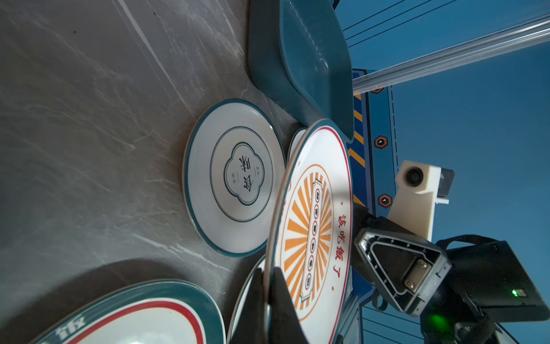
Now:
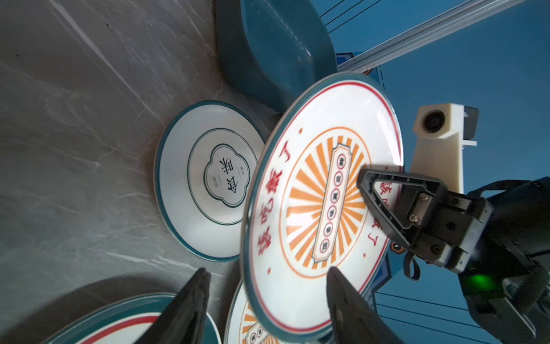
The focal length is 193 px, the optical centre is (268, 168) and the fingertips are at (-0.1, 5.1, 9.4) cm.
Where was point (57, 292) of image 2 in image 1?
[85, 266]
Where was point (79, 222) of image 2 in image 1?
[111, 201]
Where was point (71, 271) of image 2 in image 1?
[100, 247]
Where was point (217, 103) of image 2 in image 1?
[243, 102]
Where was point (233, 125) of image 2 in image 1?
[255, 125]
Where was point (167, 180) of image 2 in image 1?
[193, 170]
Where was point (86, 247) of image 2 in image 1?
[114, 226]
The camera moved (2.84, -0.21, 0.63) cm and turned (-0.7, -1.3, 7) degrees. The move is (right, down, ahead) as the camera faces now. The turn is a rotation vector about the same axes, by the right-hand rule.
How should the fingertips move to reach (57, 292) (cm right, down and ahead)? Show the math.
Same point in image 1: (85, 266)
Lens distortion: small
With the camera's turn undone = (85, 266) rotated by (0.7, 1.3, -7) degrees = (107, 282)
Parallax in x = 107 - 57 = 50 px
Pixels from centre = 107 - 268 = -161 px
Depth = (focal length · move right - pixels from centre · move ahead) / parallax = (193 · 2.84 - (-161) · 0.63) / 50 = (548.12 - (-101.43)) / 50 = 649.55 / 50 = 13.0 cm
Right of the camera ≈ -14.2 cm
Down from the camera ≈ 7.8 cm
Offset = (right, down, depth) - fingertips = (-14.2, 7.8, 13.0) - (-0.1, 5.1, 9.4) = (-14.1, 2.7, 3.6) cm
Would the fingertips close on that exact spot? no
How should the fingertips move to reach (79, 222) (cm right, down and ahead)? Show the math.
Same point in image 1: (111, 201)
Lens distortion: small
With the camera's turn undone = (111, 201) rotated by (0.7, 1.3, -7) degrees = (123, 216)
Parallax in x = 123 - 79 = 44 px
Pixels from centre = 123 - 268 = -145 px
Depth = (focal length · move right - pixels from centre · move ahead) / parallax = (193 · 2.84 - (-145) · 0.63) / 44 = (548.12 - (-91.35)) / 44 = 639.47 / 44 = 14.5 cm
Right of the camera ≈ -14.2 cm
Down from the camera ≈ 3.8 cm
Offset = (right, down, depth) - fingertips = (-14.2, 3.8, 14.5) - (-0.1, 5.1, 9.4) = (-14.1, -1.3, 5.1) cm
Would the fingertips close on that exact spot? no
